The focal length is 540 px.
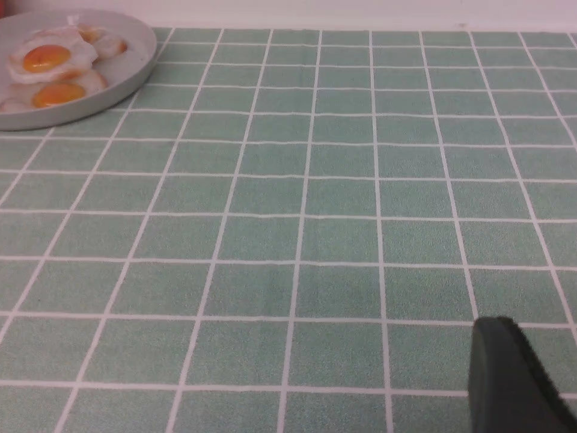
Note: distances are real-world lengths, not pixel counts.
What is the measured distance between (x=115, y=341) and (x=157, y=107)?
22.3 centimetres

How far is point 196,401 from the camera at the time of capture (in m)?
0.252

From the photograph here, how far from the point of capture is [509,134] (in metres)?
0.392

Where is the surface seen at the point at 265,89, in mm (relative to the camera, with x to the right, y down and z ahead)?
(-19, -105, 457)

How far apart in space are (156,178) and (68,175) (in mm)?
60

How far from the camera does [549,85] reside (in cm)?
43.9

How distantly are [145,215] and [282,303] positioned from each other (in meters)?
0.113

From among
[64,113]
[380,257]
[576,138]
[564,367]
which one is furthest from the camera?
[64,113]

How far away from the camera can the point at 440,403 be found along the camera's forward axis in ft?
0.791

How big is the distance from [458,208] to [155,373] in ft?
0.657

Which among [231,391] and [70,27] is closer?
[231,391]

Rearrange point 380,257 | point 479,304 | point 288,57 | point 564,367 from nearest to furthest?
point 564,367 < point 479,304 < point 380,257 < point 288,57

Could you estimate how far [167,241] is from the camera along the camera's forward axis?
33.1 centimetres

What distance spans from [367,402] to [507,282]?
0.107 m

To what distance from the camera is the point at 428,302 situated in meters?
0.283

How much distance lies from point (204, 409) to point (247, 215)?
0.129 m

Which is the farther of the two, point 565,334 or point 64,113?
point 64,113

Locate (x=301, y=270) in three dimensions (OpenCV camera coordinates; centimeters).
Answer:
(0.7, 3.0, 30.7)

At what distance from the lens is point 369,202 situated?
0.346m

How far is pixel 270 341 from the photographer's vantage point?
0.896ft

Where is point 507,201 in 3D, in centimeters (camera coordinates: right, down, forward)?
(14.0, -1.0, 33.8)

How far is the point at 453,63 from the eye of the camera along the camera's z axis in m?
0.476

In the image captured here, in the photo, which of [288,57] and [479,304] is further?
[288,57]
